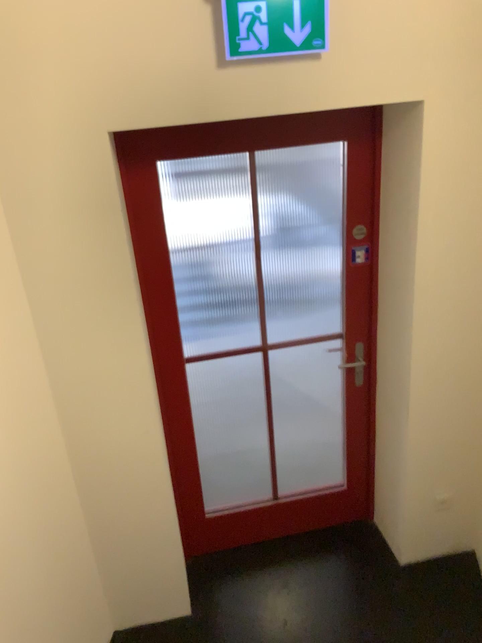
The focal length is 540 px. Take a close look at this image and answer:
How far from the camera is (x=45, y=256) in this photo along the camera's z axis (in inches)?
68.6

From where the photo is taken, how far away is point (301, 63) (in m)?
1.67

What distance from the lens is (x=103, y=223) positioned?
5.70ft

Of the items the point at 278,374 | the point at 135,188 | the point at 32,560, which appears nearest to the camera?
the point at 32,560

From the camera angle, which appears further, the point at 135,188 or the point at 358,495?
the point at 358,495

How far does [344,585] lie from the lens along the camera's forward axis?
257 cm

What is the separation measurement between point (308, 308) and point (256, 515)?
137cm

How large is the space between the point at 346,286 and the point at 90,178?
119 centimetres

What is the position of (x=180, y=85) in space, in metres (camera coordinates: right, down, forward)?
(-0.18, -0.70, 1.63)

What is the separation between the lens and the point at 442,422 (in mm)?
2348

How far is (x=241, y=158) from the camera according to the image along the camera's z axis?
82.0 inches

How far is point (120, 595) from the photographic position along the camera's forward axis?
2363 millimetres

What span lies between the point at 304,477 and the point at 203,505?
2.43 ft

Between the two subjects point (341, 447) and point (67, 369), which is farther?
point (341, 447)

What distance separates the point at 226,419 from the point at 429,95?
8.57 feet

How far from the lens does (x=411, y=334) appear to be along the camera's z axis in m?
2.14

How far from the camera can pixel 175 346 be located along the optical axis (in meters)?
2.36

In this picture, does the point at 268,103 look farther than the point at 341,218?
No

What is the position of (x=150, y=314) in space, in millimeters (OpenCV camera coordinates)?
(-376, -23, 2230)

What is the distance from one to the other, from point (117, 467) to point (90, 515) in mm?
248

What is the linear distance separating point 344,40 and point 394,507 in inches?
78.3

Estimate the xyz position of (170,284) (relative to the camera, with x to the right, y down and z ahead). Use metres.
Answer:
(-0.30, -0.15, 2.26)

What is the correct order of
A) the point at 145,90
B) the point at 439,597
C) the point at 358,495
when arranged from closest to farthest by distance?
1. the point at 145,90
2. the point at 439,597
3. the point at 358,495
